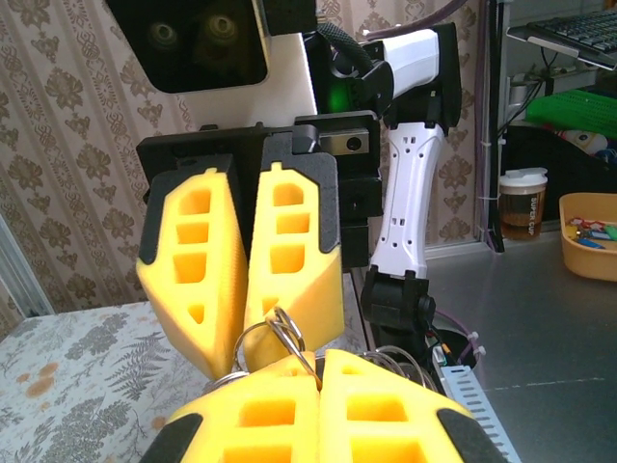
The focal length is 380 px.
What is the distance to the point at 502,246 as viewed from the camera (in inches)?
29.98

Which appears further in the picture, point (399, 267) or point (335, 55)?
point (399, 267)

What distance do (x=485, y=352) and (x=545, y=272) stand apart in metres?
0.249

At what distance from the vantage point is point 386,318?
463mm

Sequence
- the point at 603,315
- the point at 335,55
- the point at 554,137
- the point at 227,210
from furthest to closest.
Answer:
the point at 554,137
the point at 603,315
the point at 335,55
the point at 227,210

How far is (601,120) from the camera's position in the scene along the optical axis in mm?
1164

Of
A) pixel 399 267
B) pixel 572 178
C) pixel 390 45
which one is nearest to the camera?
pixel 390 45

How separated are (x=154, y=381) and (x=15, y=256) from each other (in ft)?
1.615

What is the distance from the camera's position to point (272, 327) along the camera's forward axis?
0.093 m

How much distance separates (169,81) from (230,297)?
78mm

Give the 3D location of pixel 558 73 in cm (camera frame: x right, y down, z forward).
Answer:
(45.7, -29.3, 68.8)

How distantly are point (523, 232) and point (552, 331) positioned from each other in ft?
0.919

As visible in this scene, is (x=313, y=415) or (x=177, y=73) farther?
(x=177, y=73)

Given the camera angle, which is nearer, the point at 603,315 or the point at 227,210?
the point at 227,210

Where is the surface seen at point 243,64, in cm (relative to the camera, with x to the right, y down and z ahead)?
(-2.3, -5.5, 12.3)

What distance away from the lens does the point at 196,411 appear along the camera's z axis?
0.066 meters

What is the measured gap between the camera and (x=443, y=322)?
0.599 m

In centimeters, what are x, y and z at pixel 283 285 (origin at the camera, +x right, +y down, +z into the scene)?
(-0.7, 1.4, 10.1)

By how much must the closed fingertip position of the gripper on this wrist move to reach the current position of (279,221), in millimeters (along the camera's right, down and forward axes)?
(-12, -38, 21)

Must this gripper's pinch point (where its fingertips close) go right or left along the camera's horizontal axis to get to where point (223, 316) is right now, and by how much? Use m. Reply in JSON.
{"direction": "left", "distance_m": 0.025}

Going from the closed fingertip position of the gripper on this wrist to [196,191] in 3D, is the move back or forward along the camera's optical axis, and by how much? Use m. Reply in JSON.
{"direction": "forward", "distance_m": 0.030}

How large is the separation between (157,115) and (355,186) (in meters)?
0.651

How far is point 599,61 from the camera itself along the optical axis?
53.6 cm

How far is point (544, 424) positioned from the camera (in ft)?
1.390

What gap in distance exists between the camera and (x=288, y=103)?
0.148 m

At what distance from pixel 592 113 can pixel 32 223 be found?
157.1 centimetres

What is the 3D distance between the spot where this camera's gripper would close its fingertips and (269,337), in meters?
0.015
